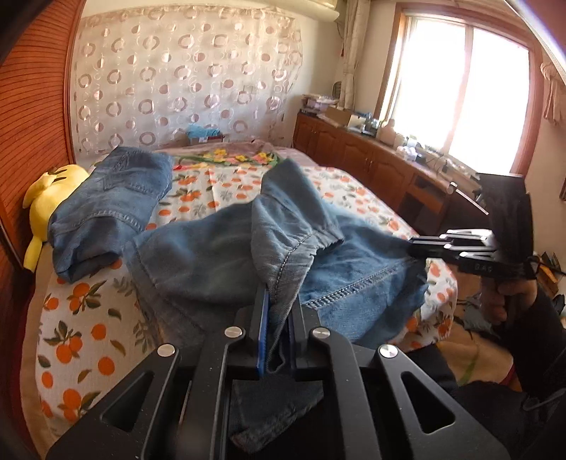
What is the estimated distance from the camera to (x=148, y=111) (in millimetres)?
1431

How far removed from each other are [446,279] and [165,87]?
2.17 metres

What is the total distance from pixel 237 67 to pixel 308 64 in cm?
76.7

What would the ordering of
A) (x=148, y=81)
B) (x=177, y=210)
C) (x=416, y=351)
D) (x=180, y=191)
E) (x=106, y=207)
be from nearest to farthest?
1. (x=106, y=207)
2. (x=416, y=351)
3. (x=177, y=210)
4. (x=180, y=191)
5. (x=148, y=81)

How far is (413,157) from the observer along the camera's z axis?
131.0 centimetres

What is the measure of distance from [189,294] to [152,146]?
204.8 cm

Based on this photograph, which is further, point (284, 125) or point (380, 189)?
point (284, 125)

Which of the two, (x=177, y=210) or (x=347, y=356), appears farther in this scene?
(x=177, y=210)

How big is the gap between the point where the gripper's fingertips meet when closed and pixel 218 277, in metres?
0.07

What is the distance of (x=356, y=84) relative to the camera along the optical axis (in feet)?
5.70

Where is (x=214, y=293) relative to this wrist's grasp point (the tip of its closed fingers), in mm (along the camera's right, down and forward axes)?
(-51, 9, 38)

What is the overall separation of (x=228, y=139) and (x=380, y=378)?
7.289 feet

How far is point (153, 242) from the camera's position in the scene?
7.60 inches

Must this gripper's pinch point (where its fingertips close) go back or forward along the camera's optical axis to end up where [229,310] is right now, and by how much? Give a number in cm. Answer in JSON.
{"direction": "forward", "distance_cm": 3.3}

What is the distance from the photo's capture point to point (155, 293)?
0.17m

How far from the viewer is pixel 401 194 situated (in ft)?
4.37

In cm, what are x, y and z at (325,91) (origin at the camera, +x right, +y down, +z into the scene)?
(53.9, -165.6, 201.6)

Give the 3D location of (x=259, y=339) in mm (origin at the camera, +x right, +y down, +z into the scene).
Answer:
(-7, 37, 75)

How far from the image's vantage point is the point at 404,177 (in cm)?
128.0

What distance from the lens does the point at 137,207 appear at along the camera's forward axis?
0.810 feet

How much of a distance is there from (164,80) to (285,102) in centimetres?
122.1

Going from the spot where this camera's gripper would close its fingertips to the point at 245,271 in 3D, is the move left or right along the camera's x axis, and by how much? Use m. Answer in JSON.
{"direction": "left", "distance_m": 0.028}

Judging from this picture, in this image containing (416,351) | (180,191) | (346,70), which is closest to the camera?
(416,351)

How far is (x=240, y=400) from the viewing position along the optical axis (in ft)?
0.41

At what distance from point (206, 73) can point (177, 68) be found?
279 millimetres

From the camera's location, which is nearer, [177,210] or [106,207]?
[106,207]

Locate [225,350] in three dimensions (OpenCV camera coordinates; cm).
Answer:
(-1.8, 3.8, 6.6)
